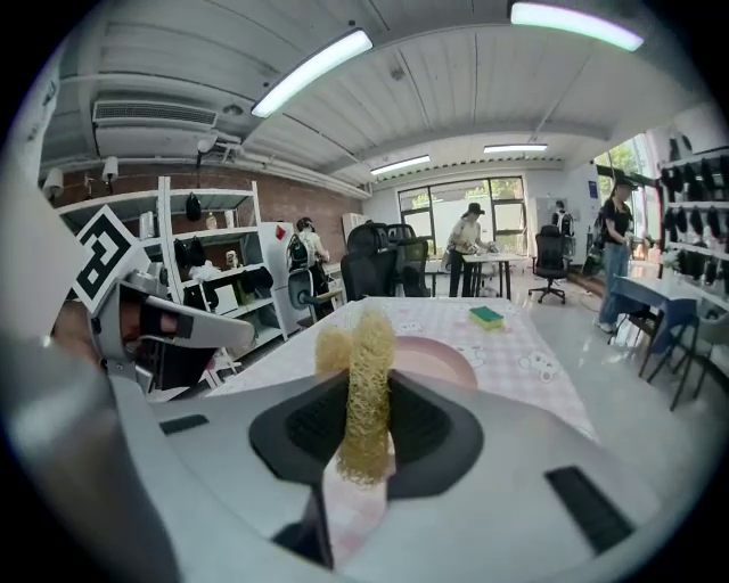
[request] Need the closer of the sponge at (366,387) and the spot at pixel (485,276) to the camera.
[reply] sponge at (366,387)
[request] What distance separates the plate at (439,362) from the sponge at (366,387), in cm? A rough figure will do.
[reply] 26
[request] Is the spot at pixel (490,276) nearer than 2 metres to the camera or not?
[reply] nope
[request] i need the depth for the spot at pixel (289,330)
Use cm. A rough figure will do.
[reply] 214
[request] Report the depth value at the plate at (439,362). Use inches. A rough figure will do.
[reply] 12
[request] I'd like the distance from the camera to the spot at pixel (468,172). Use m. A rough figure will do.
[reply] 3.53
